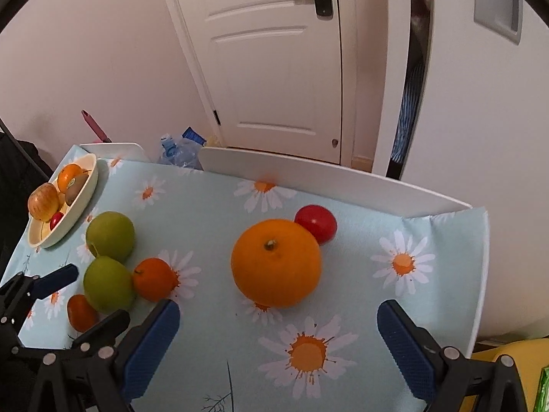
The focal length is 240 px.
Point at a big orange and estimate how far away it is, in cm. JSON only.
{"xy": [276, 262], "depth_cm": 13.6}
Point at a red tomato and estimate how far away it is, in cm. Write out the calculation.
Pixel: (316, 223)
Edges: (302, 207), (334, 236)
Apparent size = sqrt((334 - 302)^2 + (236 - 207)^2) = 43 px
True size: about 3.3 cm
Depth = focal length * true size / apparent size = 240 * 3.3 / 43 = 18.4 cm
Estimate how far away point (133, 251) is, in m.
0.216
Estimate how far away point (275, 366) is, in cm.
14.5
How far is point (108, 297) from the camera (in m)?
0.148
